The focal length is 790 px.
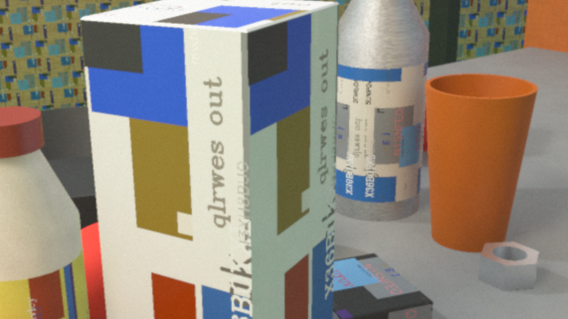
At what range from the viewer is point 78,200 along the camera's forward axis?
0.51 metres

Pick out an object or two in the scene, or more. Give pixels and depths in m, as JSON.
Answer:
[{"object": "box", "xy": [375, 305], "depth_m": 0.423}, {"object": "bottle", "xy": [380, 94], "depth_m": 0.554}]

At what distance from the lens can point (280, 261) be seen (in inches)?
12.09

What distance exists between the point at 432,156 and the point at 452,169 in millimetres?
19

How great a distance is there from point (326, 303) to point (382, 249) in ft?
0.62

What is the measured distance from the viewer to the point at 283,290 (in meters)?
0.31

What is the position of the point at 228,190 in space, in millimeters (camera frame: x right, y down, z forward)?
(-20, 11, 282)

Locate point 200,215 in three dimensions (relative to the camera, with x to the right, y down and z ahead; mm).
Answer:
(-31, 21, 291)

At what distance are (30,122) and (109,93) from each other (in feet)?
0.12

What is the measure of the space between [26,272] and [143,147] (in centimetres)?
7.0

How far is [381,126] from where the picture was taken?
56.2 cm

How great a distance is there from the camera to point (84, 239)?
0.40m

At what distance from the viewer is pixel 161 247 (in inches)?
12.04

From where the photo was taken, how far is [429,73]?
1050mm

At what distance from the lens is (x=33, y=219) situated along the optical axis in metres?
0.30
